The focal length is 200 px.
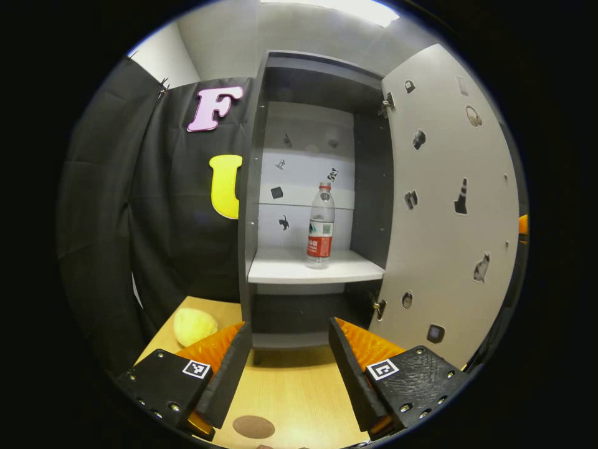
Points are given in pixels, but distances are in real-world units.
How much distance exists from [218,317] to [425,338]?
2.543ft

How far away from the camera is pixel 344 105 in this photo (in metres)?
0.607

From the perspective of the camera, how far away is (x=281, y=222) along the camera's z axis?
69.5cm

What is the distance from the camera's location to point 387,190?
1.597 ft

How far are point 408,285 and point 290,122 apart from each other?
27.79 inches

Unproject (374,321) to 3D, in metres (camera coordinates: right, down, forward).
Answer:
(0.208, 0.295, 0.450)

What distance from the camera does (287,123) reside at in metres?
0.657

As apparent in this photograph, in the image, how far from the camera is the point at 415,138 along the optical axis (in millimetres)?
343

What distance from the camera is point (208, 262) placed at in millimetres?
855

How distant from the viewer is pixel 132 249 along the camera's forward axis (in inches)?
32.41

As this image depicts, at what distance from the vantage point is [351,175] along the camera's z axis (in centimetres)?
70.7

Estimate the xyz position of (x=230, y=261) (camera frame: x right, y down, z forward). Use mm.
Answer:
(-318, 195, 865)

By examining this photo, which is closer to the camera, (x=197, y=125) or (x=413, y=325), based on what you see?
(x=413, y=325)

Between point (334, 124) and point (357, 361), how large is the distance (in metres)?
0.804

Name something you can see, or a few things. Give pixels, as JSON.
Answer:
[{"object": "clear red-labelled plastic bottle", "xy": [319, 227]}]

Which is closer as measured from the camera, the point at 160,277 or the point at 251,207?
the point at 251,207

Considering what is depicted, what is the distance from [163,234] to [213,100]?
2.832 feet

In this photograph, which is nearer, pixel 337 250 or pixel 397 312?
pixel 397 312
